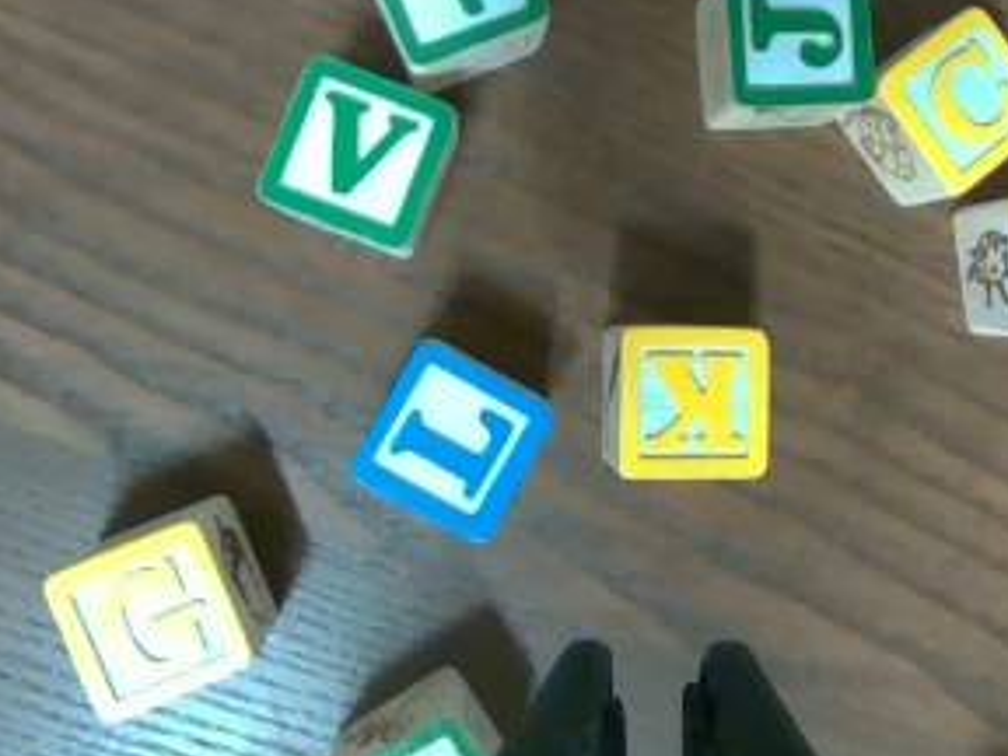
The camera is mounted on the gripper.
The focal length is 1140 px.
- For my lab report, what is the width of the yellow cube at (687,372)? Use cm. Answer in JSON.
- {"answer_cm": 3.2}
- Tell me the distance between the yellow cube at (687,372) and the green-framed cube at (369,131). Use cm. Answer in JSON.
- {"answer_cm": 7.7}
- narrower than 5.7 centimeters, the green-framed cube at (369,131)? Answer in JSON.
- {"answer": true}
